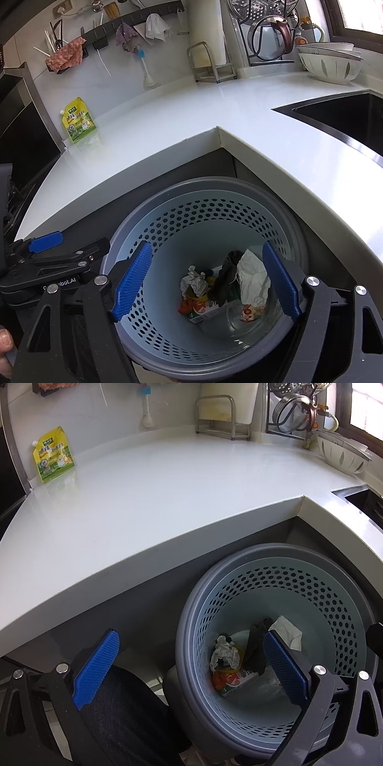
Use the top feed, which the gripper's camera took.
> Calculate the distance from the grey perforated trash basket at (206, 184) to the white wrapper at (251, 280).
Approx. 20.4 centimetres
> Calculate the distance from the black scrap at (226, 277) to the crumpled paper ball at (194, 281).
Approx. 7.0 centimetres
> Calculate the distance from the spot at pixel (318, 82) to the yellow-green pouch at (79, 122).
Approx. 87.8 centimetres
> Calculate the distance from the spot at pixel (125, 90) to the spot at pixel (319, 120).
Approx. 71.8 centimetres
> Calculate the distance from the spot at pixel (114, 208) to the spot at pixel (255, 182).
Approx. 22.4 centimetres
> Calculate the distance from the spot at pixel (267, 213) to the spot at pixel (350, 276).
Approx. 13.2 centimetres
